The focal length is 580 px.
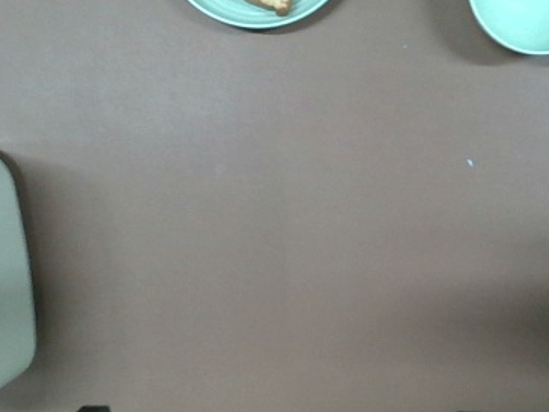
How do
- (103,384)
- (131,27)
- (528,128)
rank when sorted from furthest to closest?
(103,384) → (131,27) → (528,128)

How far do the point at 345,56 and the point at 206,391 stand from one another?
38.5cm

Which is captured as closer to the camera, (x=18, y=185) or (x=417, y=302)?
(x=417, y=302)

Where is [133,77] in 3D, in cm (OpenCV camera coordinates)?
(-14.3, -13.1, 61.3)

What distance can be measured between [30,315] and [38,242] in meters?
0.08

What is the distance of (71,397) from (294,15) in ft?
1.56

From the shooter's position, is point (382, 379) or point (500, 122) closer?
point (500, 122)

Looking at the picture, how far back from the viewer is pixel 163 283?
0.63 m

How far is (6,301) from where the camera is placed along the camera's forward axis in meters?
0.59

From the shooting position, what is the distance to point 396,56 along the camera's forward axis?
578mm

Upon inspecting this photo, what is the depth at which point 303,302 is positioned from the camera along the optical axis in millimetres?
615

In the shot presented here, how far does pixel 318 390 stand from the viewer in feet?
2.04

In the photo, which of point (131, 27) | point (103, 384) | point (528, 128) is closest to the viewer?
point (528, 128)

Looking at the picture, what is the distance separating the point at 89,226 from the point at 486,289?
423mm

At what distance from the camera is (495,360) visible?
1.953ft

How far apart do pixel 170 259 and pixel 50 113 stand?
196 mm

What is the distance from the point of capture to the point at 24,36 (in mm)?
622

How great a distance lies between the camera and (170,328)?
2.084ft

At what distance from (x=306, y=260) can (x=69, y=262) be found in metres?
0.25

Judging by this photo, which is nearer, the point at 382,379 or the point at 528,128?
the point at 528,128

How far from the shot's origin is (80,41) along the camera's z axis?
616mm

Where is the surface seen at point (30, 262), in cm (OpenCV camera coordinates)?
(-26.1, 6.1, 64.6)

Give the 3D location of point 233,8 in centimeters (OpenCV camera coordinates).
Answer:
(-3.9, -19.5, 58.4)
